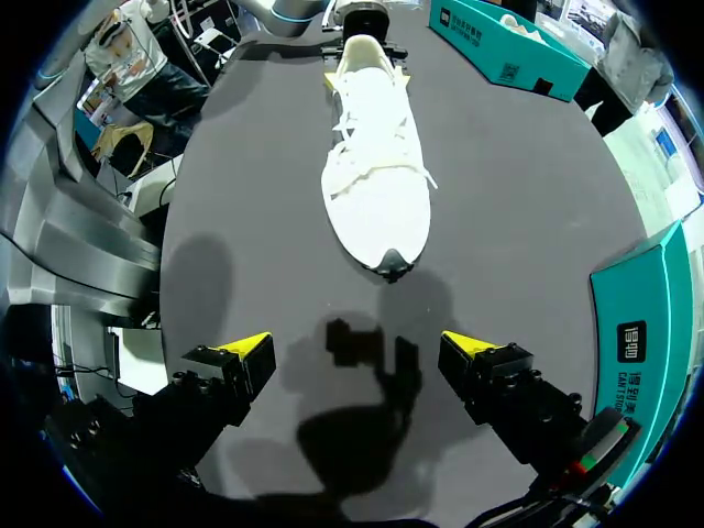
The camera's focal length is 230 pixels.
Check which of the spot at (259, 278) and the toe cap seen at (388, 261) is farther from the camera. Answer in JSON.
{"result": "spot at (259, 278)"}
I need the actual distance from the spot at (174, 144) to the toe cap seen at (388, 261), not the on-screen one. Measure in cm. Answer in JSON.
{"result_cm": 223}
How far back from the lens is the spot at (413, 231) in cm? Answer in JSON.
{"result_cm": 20}
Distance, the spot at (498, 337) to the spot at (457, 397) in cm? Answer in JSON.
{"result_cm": 8}
